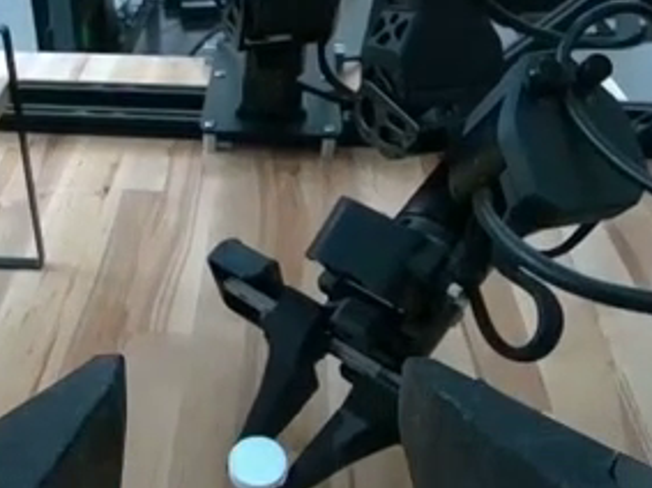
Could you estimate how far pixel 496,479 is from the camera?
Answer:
8.2cm
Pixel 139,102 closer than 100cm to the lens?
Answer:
yes
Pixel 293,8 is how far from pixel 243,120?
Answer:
11.1cm
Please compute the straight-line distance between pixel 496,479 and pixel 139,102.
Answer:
69.4cm
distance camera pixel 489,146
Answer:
34.4cm
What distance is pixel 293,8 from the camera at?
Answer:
63.2cm
